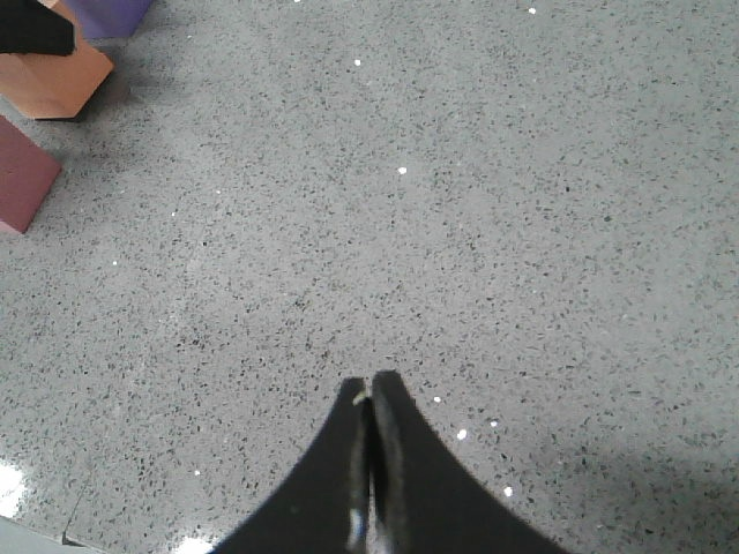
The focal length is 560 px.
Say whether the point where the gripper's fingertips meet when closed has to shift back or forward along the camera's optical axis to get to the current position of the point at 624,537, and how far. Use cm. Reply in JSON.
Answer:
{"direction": "forward", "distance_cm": 10.6}

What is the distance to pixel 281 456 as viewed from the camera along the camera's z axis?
279 mm

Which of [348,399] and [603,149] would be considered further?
[603,149]

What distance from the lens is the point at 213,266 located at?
35.1 centimetres

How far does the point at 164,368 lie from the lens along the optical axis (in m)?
0.324

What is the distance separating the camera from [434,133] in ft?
1.155

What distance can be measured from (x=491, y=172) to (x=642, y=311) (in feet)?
0.368

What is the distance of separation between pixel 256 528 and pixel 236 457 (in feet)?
0.772

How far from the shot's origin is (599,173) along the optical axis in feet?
1.000

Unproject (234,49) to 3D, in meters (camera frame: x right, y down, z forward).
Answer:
(-0.110, -0.172, 0.452)

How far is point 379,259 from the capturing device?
318mm

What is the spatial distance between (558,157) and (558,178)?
0.047ft

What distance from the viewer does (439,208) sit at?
0.324 m

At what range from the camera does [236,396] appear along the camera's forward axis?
30.2 centimetres

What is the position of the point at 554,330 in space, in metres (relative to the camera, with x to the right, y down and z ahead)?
(0.086, 0.031, 0.270)

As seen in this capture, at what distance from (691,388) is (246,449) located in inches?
8.16

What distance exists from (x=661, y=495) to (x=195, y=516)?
0.209 meters

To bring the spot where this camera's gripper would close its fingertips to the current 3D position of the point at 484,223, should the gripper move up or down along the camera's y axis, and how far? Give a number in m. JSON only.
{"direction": "up", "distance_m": 0.055}

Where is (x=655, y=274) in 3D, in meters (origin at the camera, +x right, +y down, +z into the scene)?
(0.133, 0.004, 0.270)

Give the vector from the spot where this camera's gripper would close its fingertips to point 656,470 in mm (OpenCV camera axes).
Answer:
(114, 51, 114)

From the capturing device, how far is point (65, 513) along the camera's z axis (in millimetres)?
297

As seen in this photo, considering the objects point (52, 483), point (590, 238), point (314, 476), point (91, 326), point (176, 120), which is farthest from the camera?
point (176, 120)

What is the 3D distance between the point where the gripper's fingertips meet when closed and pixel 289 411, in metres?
0.183

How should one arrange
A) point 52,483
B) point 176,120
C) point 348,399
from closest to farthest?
point 348,399 → point 52,483 → point 176,120

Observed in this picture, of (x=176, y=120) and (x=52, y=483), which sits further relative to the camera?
(x=176, y=120)

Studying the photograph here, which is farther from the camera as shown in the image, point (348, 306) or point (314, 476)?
point (348, 306)

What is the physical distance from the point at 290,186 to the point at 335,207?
0.039 meters
